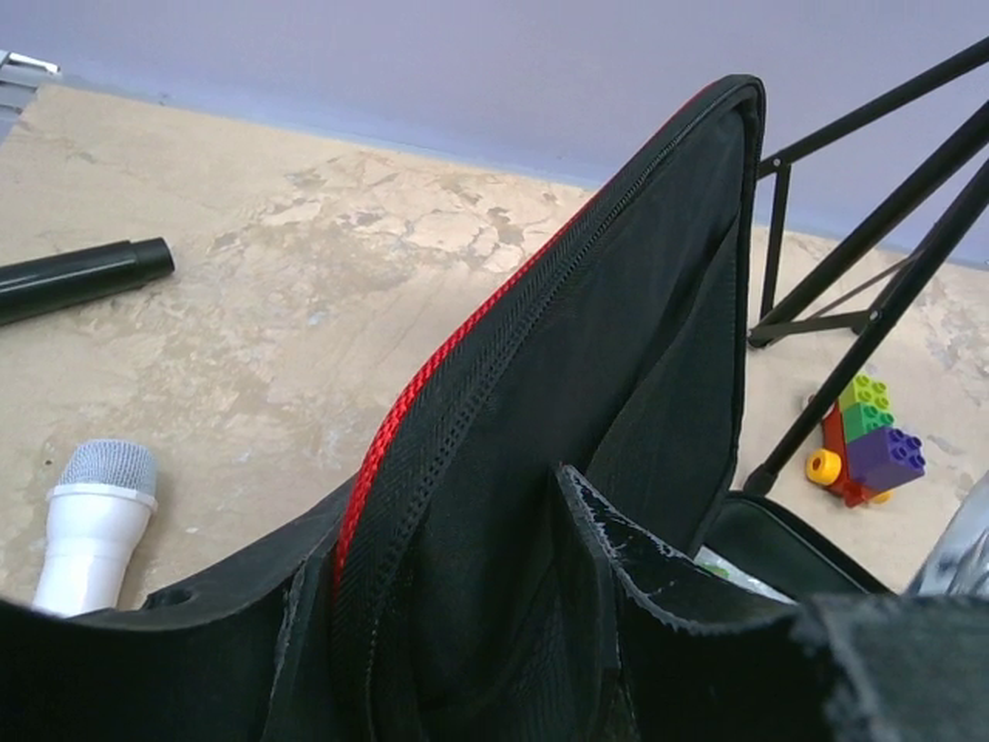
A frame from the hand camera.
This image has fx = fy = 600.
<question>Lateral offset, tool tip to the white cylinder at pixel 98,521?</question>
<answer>Left by 7.6 inches.</answer>
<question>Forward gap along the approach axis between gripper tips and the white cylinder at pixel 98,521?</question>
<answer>2.5 inches.</answer>
